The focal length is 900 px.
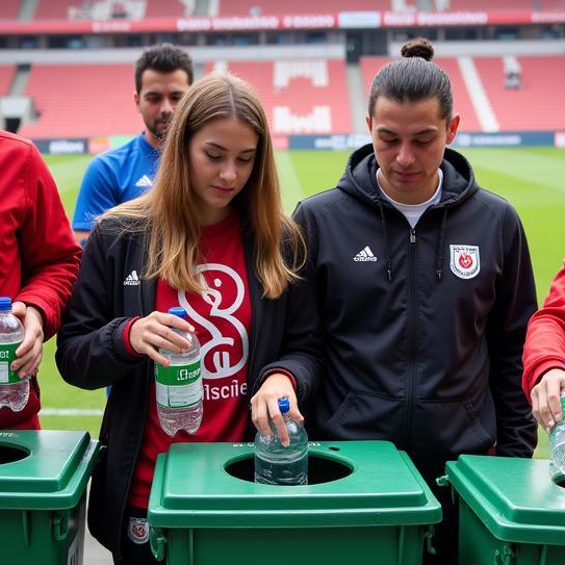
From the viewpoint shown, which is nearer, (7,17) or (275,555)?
(275,555)

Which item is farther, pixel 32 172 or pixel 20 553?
pixel 32 172

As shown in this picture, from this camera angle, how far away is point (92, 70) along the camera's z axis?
3649 centimetres

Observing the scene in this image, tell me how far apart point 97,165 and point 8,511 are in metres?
2.28

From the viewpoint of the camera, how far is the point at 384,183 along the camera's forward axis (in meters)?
2.56

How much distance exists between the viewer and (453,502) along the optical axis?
2.44 meters

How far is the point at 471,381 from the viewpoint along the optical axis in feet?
8.21

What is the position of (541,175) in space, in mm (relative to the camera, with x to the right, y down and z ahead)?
(5904, -2442, 20464)

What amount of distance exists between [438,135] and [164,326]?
2.98 ft

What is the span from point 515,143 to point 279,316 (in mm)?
29540

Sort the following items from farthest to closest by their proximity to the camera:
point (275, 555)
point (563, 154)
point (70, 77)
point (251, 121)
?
1. point (70, 77)
2. point (563, 154)
3. point (251, 121)
4. point (275, 555)

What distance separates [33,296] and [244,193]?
66 cm

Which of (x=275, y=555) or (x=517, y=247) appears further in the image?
(x=517, y=247)

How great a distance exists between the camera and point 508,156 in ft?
85.2

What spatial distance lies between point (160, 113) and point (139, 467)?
2152mm

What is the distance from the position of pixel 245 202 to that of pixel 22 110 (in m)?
33.2

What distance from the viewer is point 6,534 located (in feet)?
6.76

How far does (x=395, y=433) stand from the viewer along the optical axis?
8.01ft

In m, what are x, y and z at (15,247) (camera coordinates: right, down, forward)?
(-0.78, -0.10, 2.63)

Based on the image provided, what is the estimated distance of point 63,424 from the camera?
608 cm

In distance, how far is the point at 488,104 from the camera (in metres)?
33.4

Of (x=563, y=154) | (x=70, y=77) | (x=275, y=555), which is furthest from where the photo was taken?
(x=70, y=77)

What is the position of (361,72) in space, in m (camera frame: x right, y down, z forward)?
(3.26, -8.67, 37.06)
